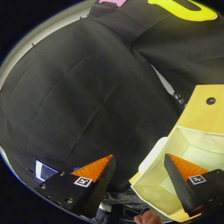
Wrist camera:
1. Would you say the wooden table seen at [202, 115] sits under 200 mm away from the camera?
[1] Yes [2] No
[2]
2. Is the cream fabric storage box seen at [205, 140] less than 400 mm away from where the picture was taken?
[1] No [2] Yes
[2]
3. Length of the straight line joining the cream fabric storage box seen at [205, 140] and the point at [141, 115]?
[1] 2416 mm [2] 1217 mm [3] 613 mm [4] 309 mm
[3]
